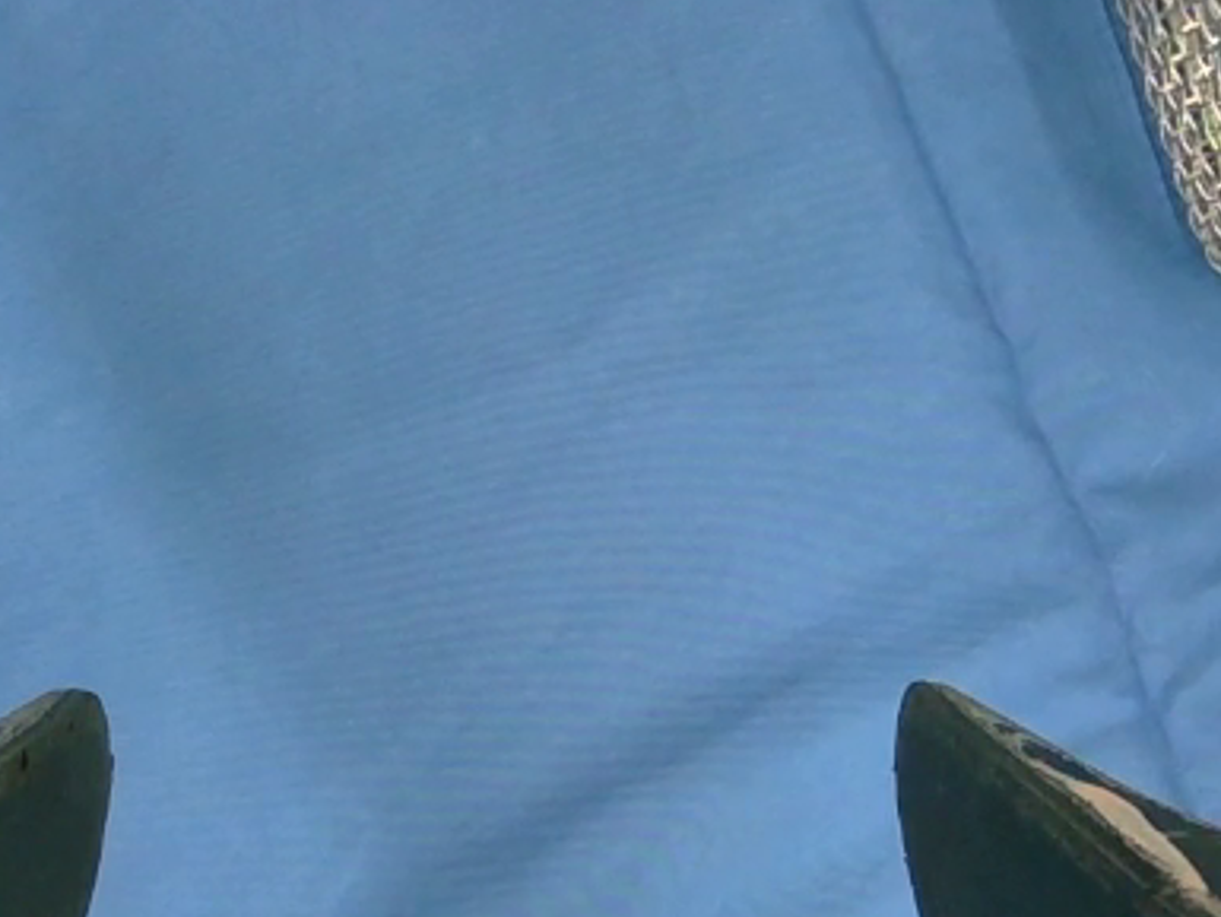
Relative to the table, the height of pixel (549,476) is 0.0 centimetres.
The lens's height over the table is 29.6 centimetres.
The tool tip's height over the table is 15.2 centimetres.
